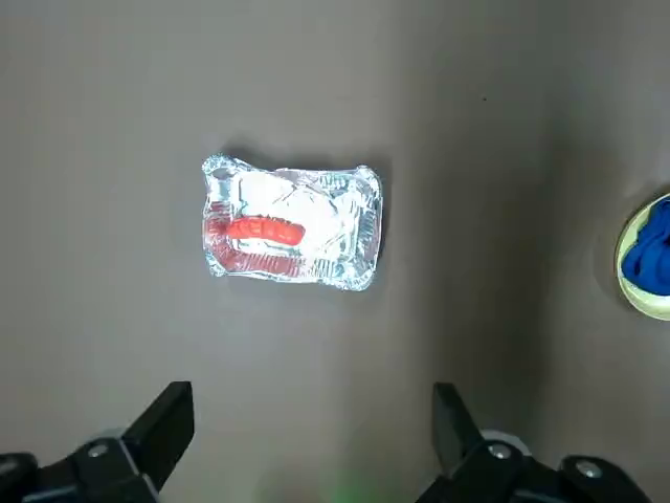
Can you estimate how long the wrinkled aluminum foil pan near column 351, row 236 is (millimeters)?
Roughly 226 millimeters.

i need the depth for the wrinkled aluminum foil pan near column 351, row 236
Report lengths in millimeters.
I'd say 541 millimeters.

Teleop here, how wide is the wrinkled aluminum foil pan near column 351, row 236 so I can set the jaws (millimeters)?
Something like 144 millimeters.

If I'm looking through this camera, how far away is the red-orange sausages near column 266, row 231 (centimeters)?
Depth: 54.2 centimeters.

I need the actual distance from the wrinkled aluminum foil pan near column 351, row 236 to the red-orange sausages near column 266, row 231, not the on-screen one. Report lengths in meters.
That's roughly 0.113 meters.

